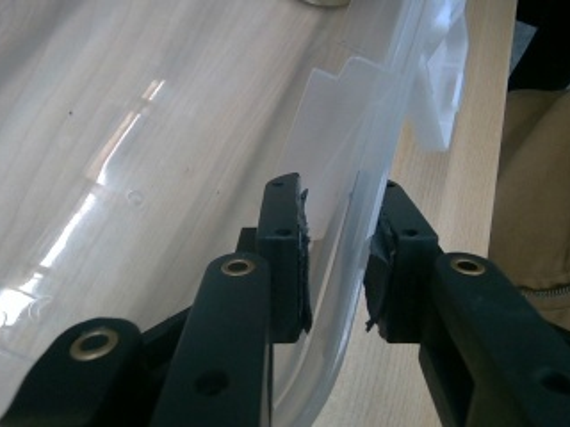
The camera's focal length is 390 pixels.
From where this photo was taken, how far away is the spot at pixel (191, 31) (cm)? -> 21.4 cm.
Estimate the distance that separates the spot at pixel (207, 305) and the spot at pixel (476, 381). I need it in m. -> 0.043 m.
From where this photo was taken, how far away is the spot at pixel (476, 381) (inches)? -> 2.2 in.
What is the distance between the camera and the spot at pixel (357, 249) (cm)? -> 8.2 cm.
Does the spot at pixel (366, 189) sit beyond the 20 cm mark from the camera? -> No.
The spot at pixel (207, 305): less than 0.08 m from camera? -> Yes.
